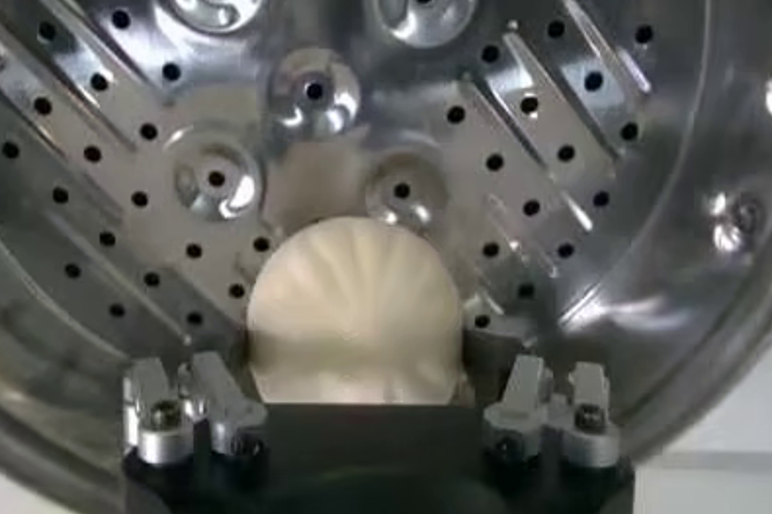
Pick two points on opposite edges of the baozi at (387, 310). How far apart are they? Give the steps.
Physical span: about 8.0 cm
Edges: (247, 310), (464, 310)
Apparent span = 464 - 247 = 217 px
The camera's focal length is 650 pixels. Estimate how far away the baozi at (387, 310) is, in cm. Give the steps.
Distance from the camera = focal length * physical span / apparent span = 650 * 8.0 / 217 = 24.0 cm
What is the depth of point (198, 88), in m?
0.24
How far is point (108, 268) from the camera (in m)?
0.27
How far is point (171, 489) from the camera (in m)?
0.13
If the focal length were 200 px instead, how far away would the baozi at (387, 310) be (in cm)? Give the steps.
Distance from the camera = focal length * physical span / apparent span = 200 * 8.0 / 217 = 7.4 cm
